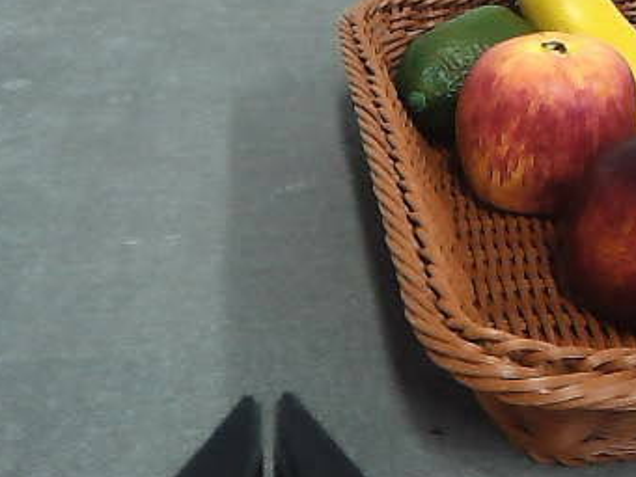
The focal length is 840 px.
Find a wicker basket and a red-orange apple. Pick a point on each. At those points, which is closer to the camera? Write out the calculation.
Wicker basket: at (580, 392), depth ≈ 20.5 cm
Red-orange apple: at (547, 99), depth ≈ 31.6 cm
Comparison: 20.5 < 31.6
Closer to the camera: wicker basket
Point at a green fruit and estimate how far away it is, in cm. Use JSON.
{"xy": [435, 66], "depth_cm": 38.5}
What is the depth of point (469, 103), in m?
0.341
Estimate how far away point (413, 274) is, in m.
0.244
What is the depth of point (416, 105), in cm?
39.0
